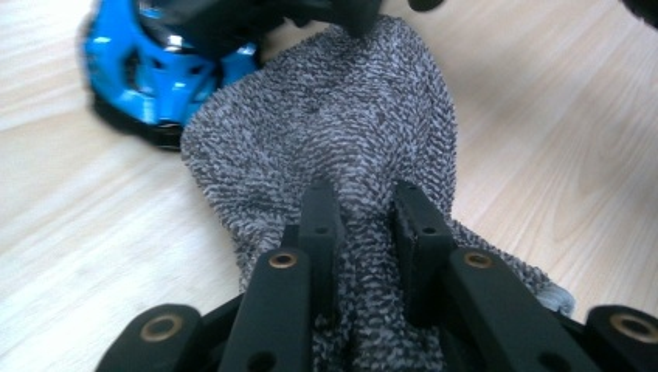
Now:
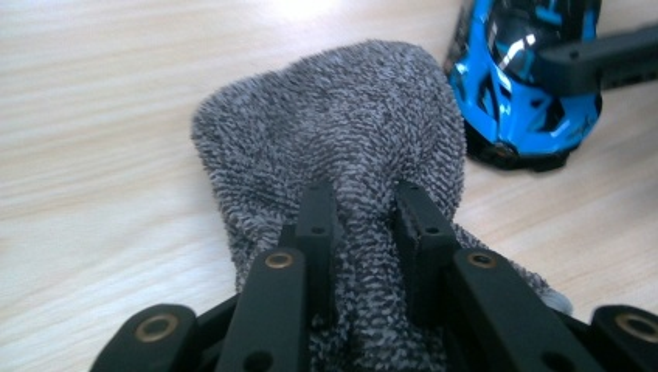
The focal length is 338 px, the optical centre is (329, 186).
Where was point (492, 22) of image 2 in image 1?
out of view
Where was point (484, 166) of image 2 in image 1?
[174, 150]
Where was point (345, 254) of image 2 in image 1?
moved
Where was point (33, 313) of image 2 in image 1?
out of view
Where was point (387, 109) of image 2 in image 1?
moved
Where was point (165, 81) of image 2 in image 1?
out of view
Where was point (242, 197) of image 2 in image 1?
moved
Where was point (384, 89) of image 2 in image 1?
moved
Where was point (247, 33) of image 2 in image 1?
out of view
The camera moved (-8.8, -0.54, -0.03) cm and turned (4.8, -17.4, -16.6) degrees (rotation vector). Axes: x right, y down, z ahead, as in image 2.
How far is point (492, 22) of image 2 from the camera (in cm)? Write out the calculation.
Same point in image 1: out of view, so can't triangulate
Estimated depth ≈ 16.0 cm
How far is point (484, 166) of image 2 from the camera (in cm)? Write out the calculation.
Same point in image 1: (174, 150)
Lens distortion: small
Corrected for the turn = (174, 150) rotated by (-4.8, 17.4, 16.6) degrees = (297, 155)
Parallax in x = 297 − 484 = -187 px
Pixels from centre = 297 − 329 = -32 px
Depth = (focal length × move right − pixels from centre × move ahead) ÷ parallax = (338 × (-8.8) − (-32) × (-0.03)) ÷ (-187) = (-2974.4 − 0.96) ÷ (-187) = -2975.36 ÷ (-187) = 15.9 cm
